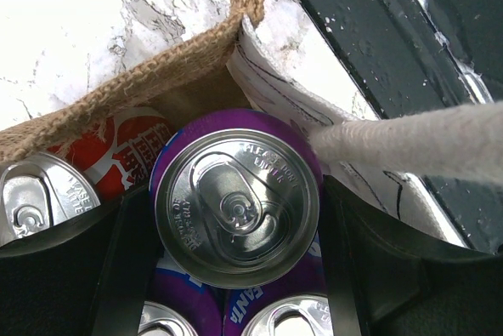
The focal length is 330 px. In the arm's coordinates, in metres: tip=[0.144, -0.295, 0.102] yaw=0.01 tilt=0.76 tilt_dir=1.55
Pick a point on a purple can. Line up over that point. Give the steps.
Purple can: at (236, 193)
Going straight down, the gripper lands at: (240, 183)
Error right in the image ≈ -0.001 m
Error up in the image ≈ 0.006 m (measured in the arm's xy plane; from this camera angle, the point appears below the landing spot)
Image right, in the arm's axes = (cos(yaw), sin(yaw)) = (cos(0.01), sin(0.01)) = (1.000, 0.010)
Image up, in the arm's axes = (-sin(yaw), cos(yaw)) = (-0.010, 1.000)
Move = error right × image right + error up × image up = -0.001 × (1.000, 0.010) + 0.006 × (-0.010, 1.000) = (-0.001, 0.006) m
Goal = tip + move = (0.144, -0.295) + (-0.001, 0.006) = (0.143, -0.289) m
Distance to move = √((-0.001)² + 0.006²) = 0.006 m
Lined up to begin with (within 0.02 m)? 0.006 < 0.02, so yes
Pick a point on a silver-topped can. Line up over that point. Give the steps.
Silver-topped can: at (32, 197)
Going straight down, the gripper lands at: (240, 183)
Error right in the image ≈ -0.072 m
Error up in the image ≈ 0.004 m
Image right, in the arm's axes = (cos(yaw), sin(yaw)) = (cos(0.01), sin(0.01)) = (1.000, 0.010)
Image up, in the arm's axes = (-sin(yaw), cos(yaw)) = (-0.010, 1.000)
Move = error right × image right + error up × image up = -0.072 × (1.000, 0.010) + 0.004 × (-0.010, 1.000) = (-0.072, 0.003) m
Goal = tip + move = (0.144, -0.295) + (-0.072, 0.003) = (0.072, -0.292) m
Distance to move = √((-0.072)² + 0.003²) = 0.072 m
Lined up to begin with (within 0.02 m)? 0.072 ≥ 0.02, so no
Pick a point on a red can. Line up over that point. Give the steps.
Red can: at (121, 146)
Going straight down, the gripper lands at: (240, 183)
Error right in the image ≈ -0.046 m
Error up in the image ≈ 0.019 m
Image right, in the arm's axes = (cos(yaw), sin(yaw)) = (cos(0.01), sin(0.01)) = (1.000, 0.010)
Image up, in the arm's axes = (-sin(yaw), cos(yaw)) = (-0.010, 1.000)
Move = error right × image right + error up × image up = -0.046 × (1.000, 0.010) + 0.019 × (-0.010, 1.000) = (-0.046, 0.019) m
Goal = tip + move = (0.144, -0.295) + (-0.046, 0.019) = (0.098, -0.276) m
Distance to move = √((-0.046)² + 0.019²) = 0.050 m
Lined up to begin with (within 0.02 m)? 0.050 ≥ 0.02, so no
